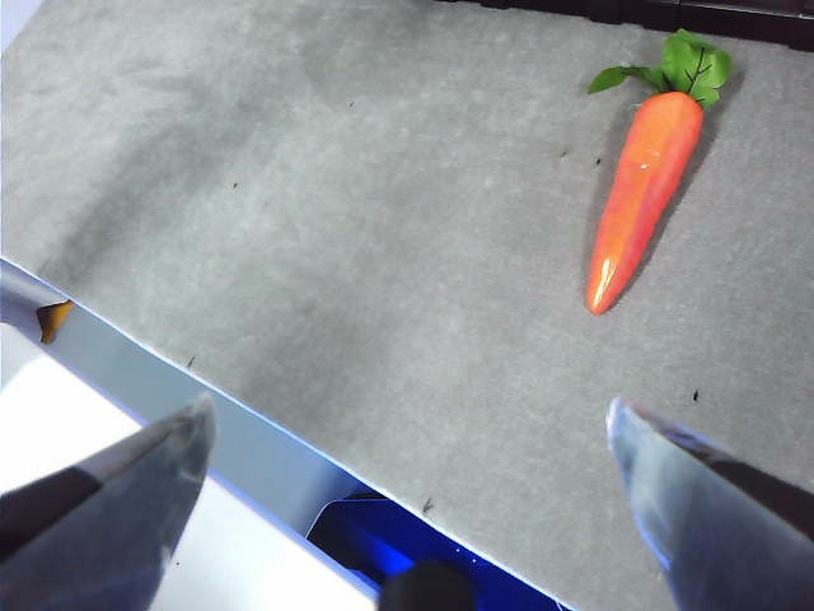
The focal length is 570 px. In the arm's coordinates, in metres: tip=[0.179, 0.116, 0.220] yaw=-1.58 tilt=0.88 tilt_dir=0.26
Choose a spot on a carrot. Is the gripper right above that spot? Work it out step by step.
Carrot: pixel (642, 191)
Going straight down, the gripper lands at: (532, 518)
Gap right in the image ~ 0.083 m
Gap up in the image ~ 0.174 m
Image right, in the arm's axes = (cos(yaw), sin(yaw)) = (cos(-1.58), sin(-1.58)) = (-0.009, -1.000)
Image up, in the arm's axes = (-sin(yaw), cos(yaw)) = (1.000, -0.009)
Move = gap right * image right + gap up * image up = 0.083 * (-0.009, -1.000) + 0.174 * (1.000, -0.009) = (0.173, -0.085) m
New position = tip + move = (0.179, 0.116) + (0.173, -0.085) = (0.352, 0.031) m
Distance to move = sqrt(0.173**2 + (-0.085)**2) = 0.193 m
Lined up (within 0.02 m)? 0.193 >= 0.02, so no
